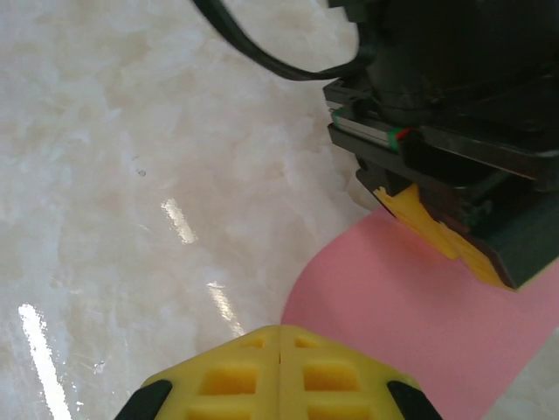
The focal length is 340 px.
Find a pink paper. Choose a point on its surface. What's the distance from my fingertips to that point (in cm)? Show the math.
Where the fingertips would meet: pixel (282, 343), depth ≈ 9.3 cm
Pink paper: pixel (377, 292), depth ≈ 16.6 cm
Ahead = object depth - fingertip depth = 16.6 - 9.3 = 7.3 cm
Right of the fingertips ≈ 4.7 cm
Down from the fingertips ≈ 0.3 cm
Total distance = √(ahead² + right² + down²) = √(7.3² + 4.7² + 0.3²) = 8.7 cm
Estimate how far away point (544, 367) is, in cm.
15.8
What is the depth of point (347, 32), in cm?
23.3
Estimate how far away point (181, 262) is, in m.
0.165
